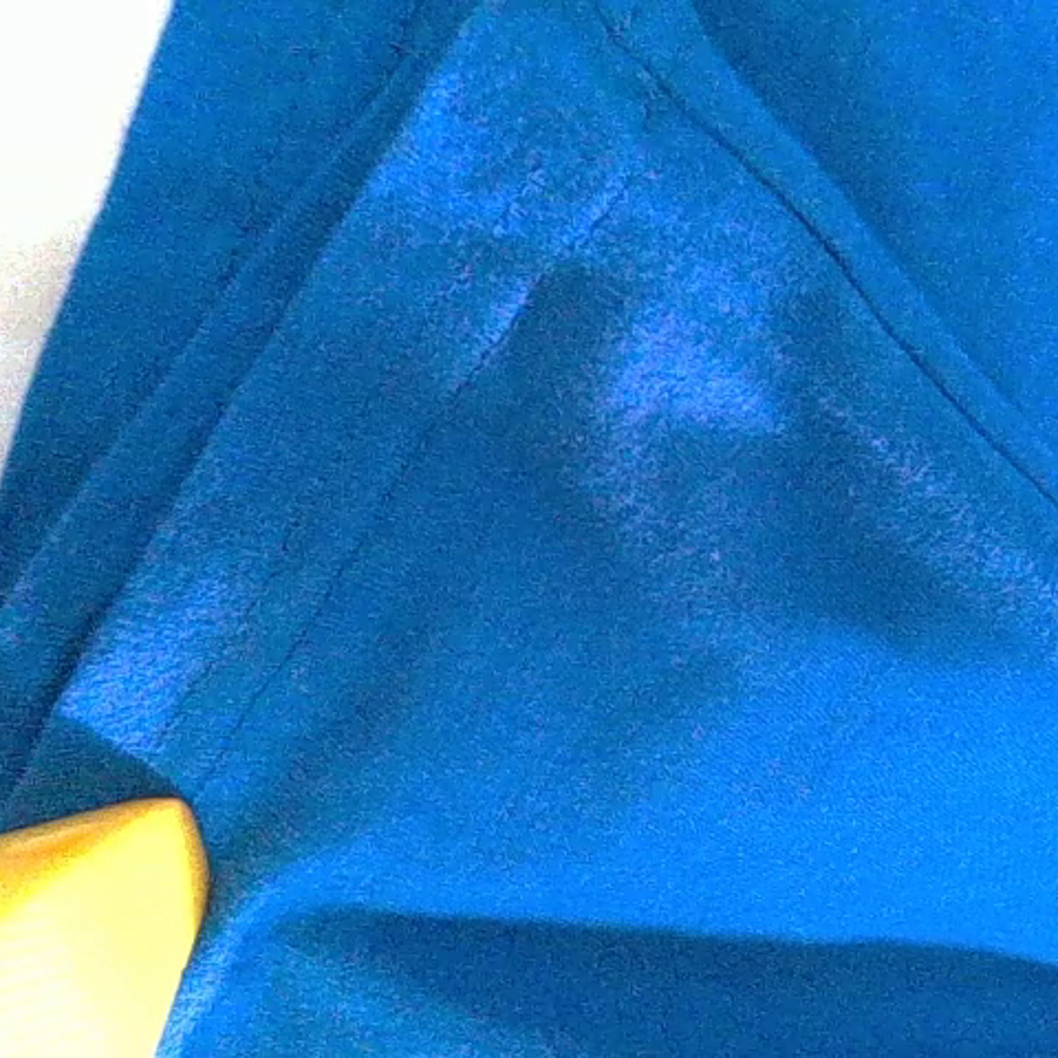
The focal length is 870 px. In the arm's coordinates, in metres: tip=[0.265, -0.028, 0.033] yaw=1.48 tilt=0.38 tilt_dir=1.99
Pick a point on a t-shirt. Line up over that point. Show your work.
T-shirt: pixel (664, 508)
Spot straight below the gripper: (598, 790)
Error right in the picture ≈ 0.010 m
Error up in the picture ≈ 0.033 m
Picture right, in the arm's axes = (cos(yaw), sin(yaw)) = (cos(1.48), sin(1.48)) = (0.091, 0.996)
Picture up, in the arm's axes = (-sin(yaw), cos(yaw)) = (-0.996, 0.091)
Move = error right · picture right + error up · picture up = 0.010 · (0.091, 0.996) + 0.033 · (-0.996, 0.091) = (-0.032, 0.013) m
New position = tip + move = (0.265, -0.028) + (-0.032, 0.013) = (0.233, -0.015) m
Distance to move = √((-0.032)² + 0.013²) = 0.035 m
Lined up to begin with (within 0.02 m)? 0.035 ≥ 0.02, so no
